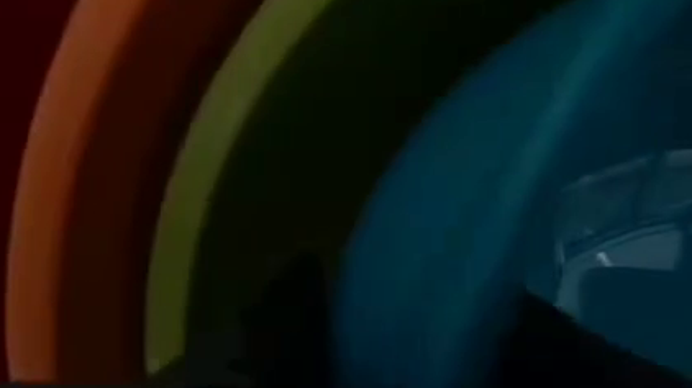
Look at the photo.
Q: If this image were displayed normally, would the part of the orange bowl located at (64,167) show up on the right or left half?
A: left
Q: To keep a napkin apart from the orange bowl located at (64,167), which side of the photo, left or right, should it be placed on?
A: right
